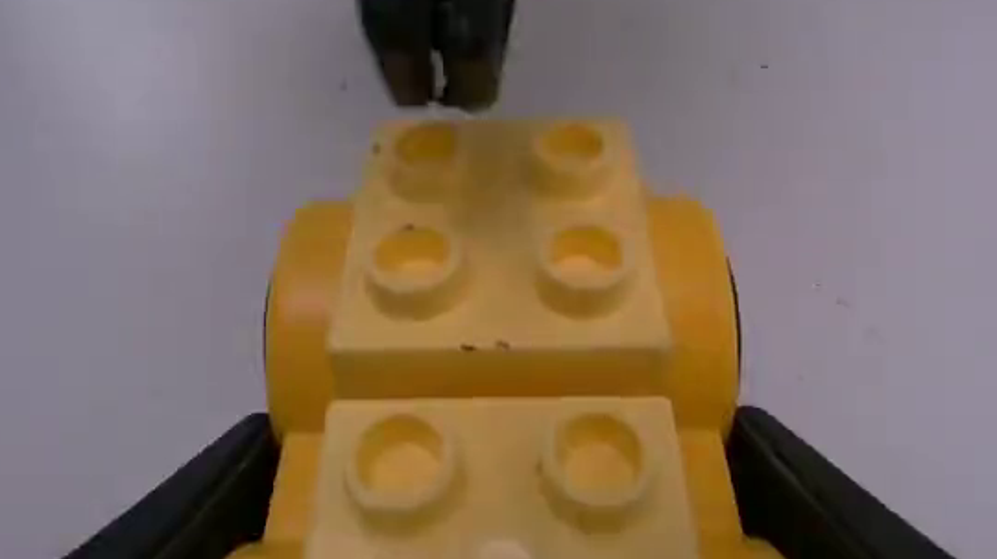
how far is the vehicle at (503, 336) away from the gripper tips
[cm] roughly 3.0cm
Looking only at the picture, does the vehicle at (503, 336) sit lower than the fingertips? no
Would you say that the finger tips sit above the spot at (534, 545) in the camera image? yes
